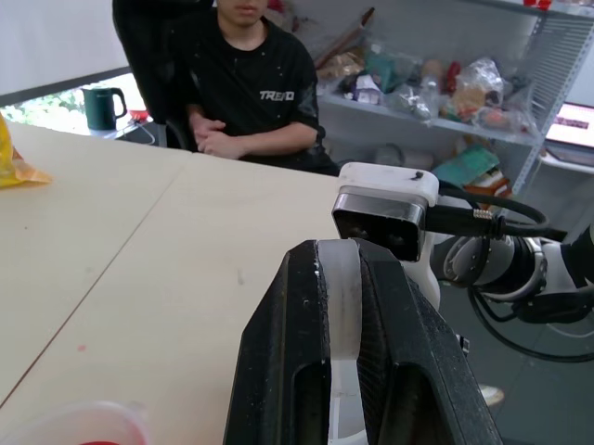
Prompt: which is deeper the point at (127, 214) or the point at (238, 281)
Response: The point at (127, 214).

Prompt: Do you see a seated person anywhere?
Response: Yes.

